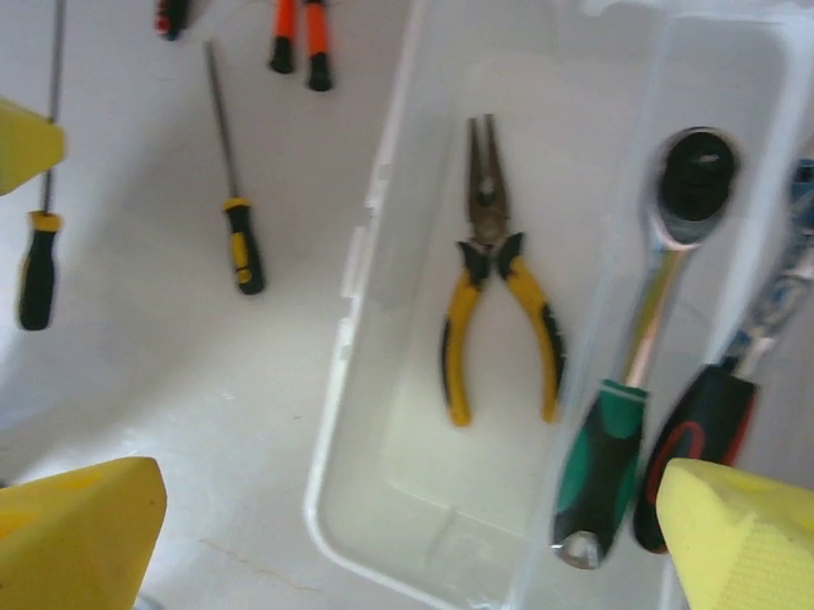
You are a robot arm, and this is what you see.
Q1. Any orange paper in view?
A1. no

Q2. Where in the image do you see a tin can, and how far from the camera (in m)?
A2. No tin can in view, so I can't say.

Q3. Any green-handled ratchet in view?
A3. yes

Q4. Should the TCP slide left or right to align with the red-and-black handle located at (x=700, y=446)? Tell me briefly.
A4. Easy: right.

